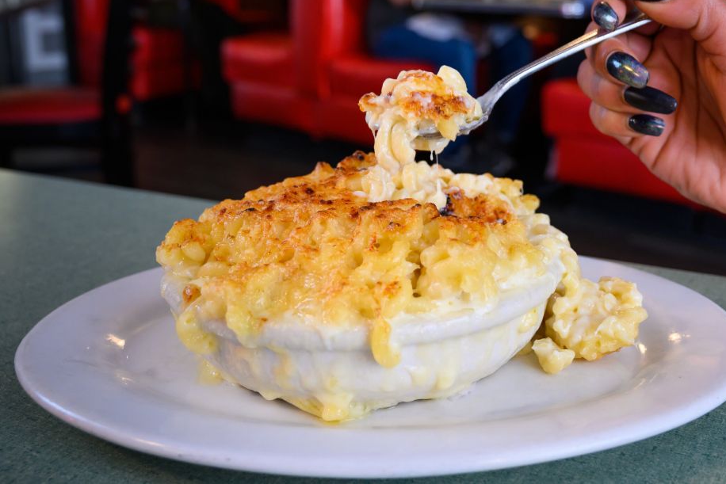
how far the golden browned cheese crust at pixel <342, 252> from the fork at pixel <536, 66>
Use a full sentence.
The 3D distance between the golden browned cheese crust at pixel <342, 252> and the fork at pixel <536, 66> comes to 13.2 centimeters.

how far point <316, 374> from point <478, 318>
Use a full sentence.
The 3D distance between point <316, 374> and point <478, 318> comes to 5.5 centimeters.

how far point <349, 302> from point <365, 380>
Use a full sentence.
The 3D distance between point <349, 302> and point <365, 380> comes to 2.6 centimeters.

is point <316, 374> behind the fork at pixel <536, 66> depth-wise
No

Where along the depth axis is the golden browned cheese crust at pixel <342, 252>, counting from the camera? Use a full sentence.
The camera sees the golden browned cheese crust at pixel <342, 252> at a depth of 42.9 centimeters.

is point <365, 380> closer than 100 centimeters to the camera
Yes

